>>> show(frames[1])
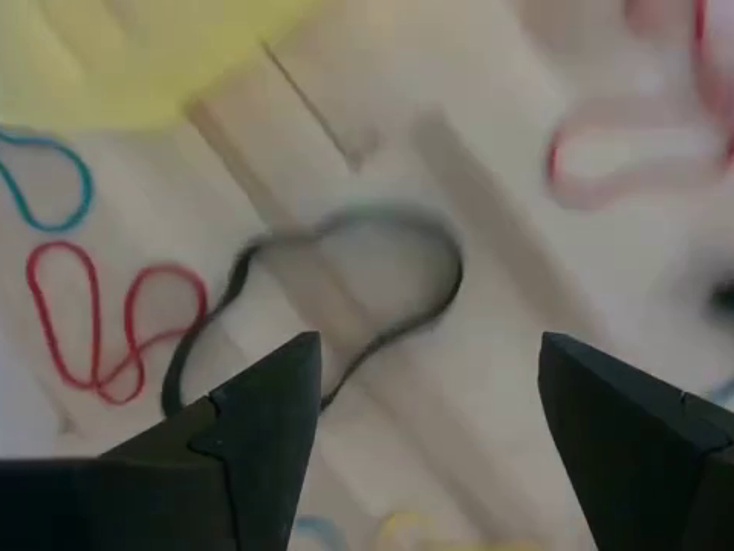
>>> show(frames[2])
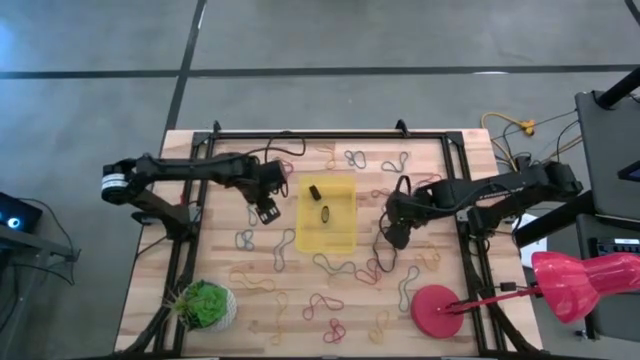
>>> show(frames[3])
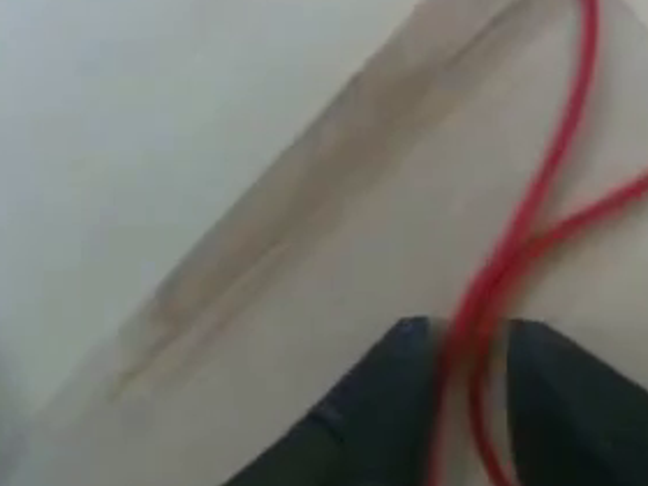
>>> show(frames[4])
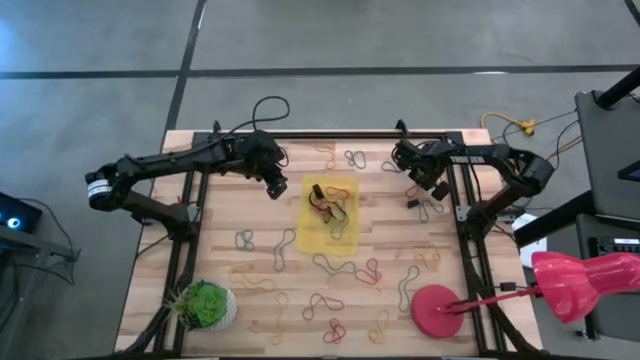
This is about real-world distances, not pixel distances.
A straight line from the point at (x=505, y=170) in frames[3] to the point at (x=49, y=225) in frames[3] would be fifty-nine millimetres long.
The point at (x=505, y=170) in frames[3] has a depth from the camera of ninety-five millimetres.
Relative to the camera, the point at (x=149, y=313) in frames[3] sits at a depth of one hundred two millimetres.
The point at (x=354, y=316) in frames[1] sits two hundred fifteen millimetres from the camera.
